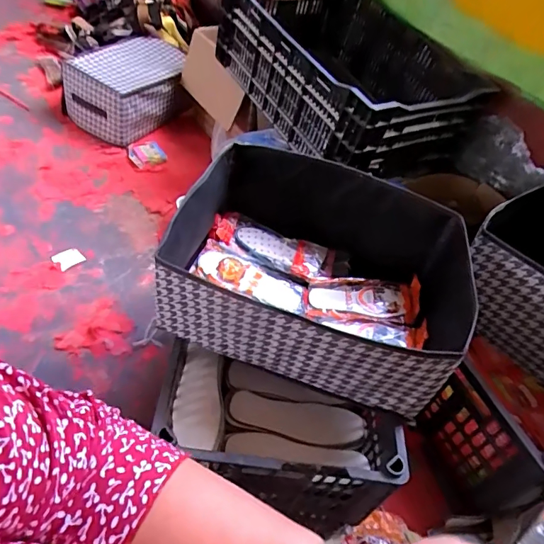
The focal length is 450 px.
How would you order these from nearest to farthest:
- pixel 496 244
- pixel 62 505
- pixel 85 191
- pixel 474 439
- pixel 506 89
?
pixel 62 505 → pixel 496 244 → pixel 474 439 → pixel 506 89 → pixel 85 191

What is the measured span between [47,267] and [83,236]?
16.3cm

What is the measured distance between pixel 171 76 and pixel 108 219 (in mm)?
549

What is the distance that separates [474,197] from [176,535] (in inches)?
44.31

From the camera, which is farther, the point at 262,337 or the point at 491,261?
the point at 491,261

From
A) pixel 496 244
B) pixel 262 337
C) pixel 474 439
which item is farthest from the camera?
pixel 474 439

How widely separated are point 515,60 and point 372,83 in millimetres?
377

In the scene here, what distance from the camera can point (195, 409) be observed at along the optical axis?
0.65 metres

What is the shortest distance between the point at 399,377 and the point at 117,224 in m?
0.95

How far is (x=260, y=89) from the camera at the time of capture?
1105 millimetres

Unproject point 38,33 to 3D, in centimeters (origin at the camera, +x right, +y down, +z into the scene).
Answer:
(-111.6, -113.9, 213.9)

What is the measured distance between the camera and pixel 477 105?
3.292 feet

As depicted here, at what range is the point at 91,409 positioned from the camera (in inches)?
11.90

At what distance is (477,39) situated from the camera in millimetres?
1030

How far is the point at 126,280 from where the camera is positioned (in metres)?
1.10

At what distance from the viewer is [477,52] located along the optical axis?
41.18 inches

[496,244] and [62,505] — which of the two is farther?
[496,244]

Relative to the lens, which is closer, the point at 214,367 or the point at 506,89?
the point at 214,367

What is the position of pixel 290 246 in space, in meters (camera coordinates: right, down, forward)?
(0.033, -0.048, 0.826)

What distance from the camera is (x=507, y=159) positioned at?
42.39 inches

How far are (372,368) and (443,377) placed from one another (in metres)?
0.08

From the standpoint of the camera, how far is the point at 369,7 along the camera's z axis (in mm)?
1225

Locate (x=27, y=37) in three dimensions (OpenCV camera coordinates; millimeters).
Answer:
(-1208, -1159, 2215)
